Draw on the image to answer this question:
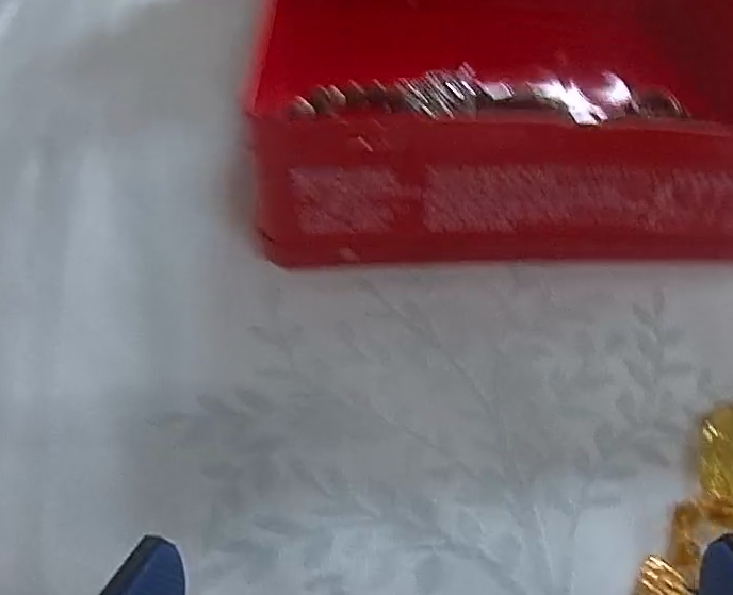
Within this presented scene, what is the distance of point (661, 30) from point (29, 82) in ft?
1.31

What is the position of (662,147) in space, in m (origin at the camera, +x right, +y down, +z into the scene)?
(0.098, -0.053, 0.201)

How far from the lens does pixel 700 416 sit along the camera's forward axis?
7.93 inches

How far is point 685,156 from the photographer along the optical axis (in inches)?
8.03

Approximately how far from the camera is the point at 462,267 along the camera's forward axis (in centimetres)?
24.5

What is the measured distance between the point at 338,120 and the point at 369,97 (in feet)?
0.39

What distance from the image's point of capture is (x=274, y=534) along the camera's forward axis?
0.599 ft

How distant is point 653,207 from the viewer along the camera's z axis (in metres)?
0.22

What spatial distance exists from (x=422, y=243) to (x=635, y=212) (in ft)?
0.26

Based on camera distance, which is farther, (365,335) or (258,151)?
(365,335)

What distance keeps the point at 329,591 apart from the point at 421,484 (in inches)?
1.68

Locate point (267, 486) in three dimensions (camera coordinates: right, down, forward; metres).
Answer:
(-0.031, 0.057, 0.192)

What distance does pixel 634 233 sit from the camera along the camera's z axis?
0.763 feet

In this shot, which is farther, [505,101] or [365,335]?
[505,101]

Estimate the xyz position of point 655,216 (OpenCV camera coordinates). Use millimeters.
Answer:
(106, -32, 226)

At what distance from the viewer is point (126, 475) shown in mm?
196

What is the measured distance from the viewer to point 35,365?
22.5cm

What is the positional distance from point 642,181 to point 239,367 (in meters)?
0.15

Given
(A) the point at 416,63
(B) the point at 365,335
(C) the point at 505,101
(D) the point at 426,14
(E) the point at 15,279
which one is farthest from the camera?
(D) the point at 426,14

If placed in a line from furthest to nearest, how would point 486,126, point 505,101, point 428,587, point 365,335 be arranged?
1. point 505,101
2. point 365,335
3. point 486,126
4. point 428,587

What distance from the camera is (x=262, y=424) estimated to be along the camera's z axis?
206 millimetres
